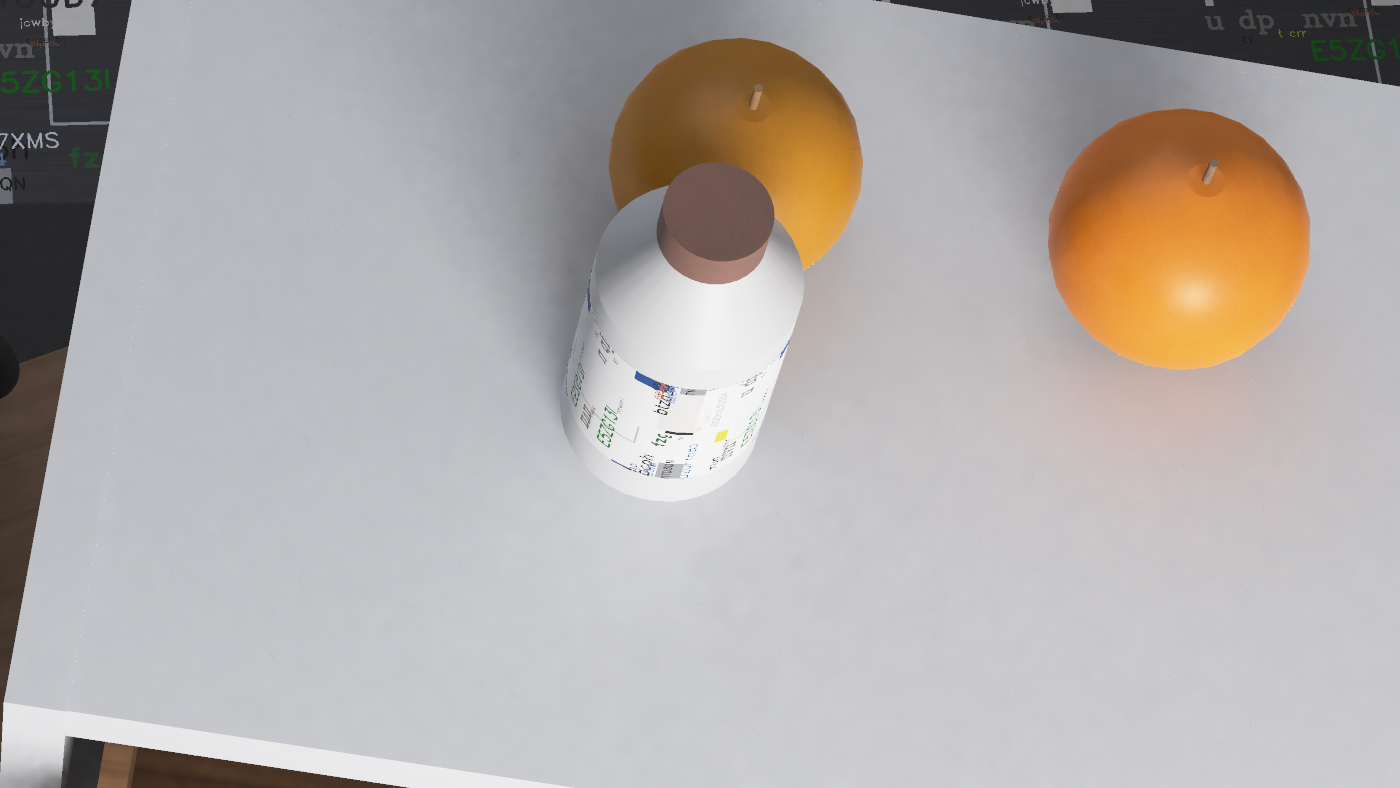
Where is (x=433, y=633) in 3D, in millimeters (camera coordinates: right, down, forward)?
(-74, 66, 1440)

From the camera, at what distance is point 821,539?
1.47 meters

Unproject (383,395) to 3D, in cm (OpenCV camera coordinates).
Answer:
(-9.0, 0.0, 147.1)

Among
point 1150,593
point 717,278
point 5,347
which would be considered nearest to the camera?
point 717,278

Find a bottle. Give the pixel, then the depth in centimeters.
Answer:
(682,335), 139.1 centimeters

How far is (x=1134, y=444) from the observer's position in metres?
1.50

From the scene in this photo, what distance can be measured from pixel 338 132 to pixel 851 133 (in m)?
0.15

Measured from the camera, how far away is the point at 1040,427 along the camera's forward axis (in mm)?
1496

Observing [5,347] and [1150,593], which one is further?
[5,347]

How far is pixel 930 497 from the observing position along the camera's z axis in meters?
1.48

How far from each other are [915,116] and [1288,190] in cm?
12.4

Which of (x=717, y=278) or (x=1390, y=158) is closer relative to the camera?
(x=717, y=278)

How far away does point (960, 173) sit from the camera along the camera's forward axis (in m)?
1.53

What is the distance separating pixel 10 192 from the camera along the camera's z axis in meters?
2.80

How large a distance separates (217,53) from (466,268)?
9.9 centimetres

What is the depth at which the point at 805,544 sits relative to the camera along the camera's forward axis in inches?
57.81

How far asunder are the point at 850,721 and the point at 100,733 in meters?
0.21

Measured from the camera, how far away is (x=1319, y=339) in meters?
1.52
